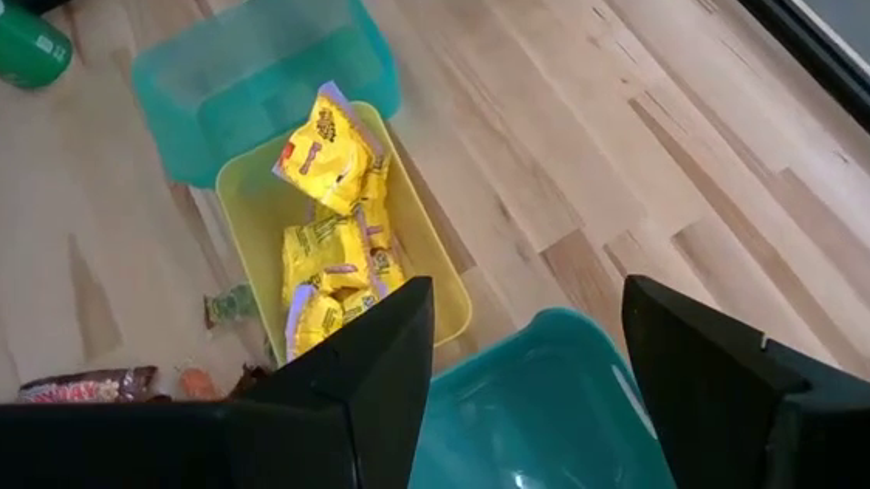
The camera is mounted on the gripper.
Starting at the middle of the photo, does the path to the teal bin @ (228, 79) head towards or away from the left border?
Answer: Towards.
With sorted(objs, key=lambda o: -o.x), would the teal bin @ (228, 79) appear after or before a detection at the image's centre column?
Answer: After.
